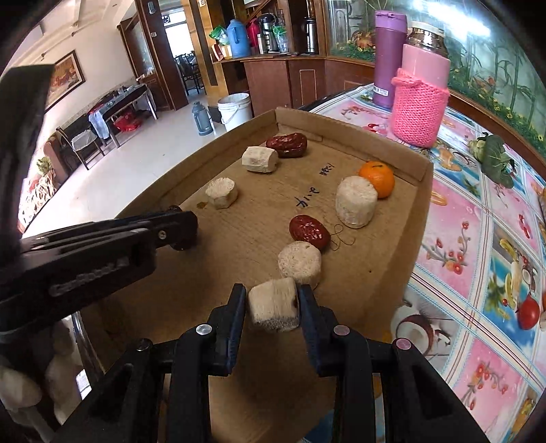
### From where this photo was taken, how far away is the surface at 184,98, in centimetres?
Approximately 283.1 cm

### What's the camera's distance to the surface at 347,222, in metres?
Approximately 0.154 m

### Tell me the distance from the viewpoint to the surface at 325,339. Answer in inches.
Approximately 2.9 in

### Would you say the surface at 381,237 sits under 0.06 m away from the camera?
No

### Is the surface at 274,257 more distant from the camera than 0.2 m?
No

